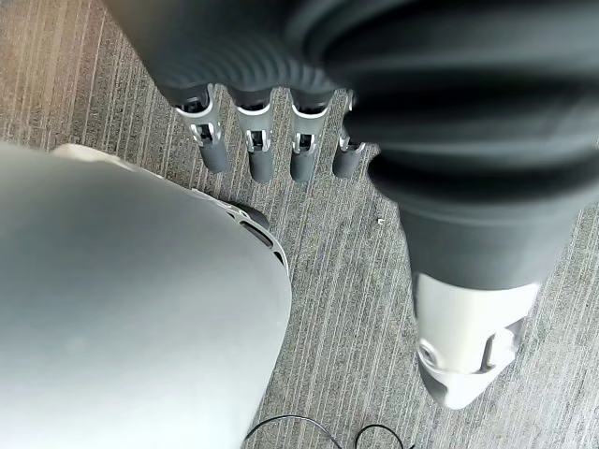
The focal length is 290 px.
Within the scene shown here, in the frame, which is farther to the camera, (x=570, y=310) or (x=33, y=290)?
(x=570, y=310)

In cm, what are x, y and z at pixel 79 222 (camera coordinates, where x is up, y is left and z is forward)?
(0.8, 9.1, 11.7)

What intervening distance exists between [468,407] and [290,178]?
566 mm

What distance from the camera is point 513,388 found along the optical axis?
578 millimetres

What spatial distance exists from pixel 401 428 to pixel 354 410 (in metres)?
0.107

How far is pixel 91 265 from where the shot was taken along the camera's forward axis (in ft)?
0.356

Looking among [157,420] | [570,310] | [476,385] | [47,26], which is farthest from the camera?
[570,310]

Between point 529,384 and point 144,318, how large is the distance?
729mm

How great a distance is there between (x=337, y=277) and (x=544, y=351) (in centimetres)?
42.7

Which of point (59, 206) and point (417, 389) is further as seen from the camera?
point (417, 389)

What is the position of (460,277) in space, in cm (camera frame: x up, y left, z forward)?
(-0.8, -3.6, 6.8)

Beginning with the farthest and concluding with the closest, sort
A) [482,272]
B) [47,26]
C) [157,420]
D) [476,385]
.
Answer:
[47,26]
[157,420]
[476,385]
[482,272]

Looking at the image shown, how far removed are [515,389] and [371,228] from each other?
42.9 cm

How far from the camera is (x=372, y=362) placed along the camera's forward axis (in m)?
0.583

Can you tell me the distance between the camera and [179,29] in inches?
2.72

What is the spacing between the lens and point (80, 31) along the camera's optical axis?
0.478m

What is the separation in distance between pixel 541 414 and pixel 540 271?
752 mm

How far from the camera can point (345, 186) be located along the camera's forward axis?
1.767ft

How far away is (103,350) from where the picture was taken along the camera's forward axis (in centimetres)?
9.7

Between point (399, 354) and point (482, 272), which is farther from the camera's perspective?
point (399, 354)

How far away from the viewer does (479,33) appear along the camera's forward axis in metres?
0.042

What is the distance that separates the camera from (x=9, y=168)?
12.0cm

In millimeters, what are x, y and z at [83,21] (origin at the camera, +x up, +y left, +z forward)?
(361, 365, 477)
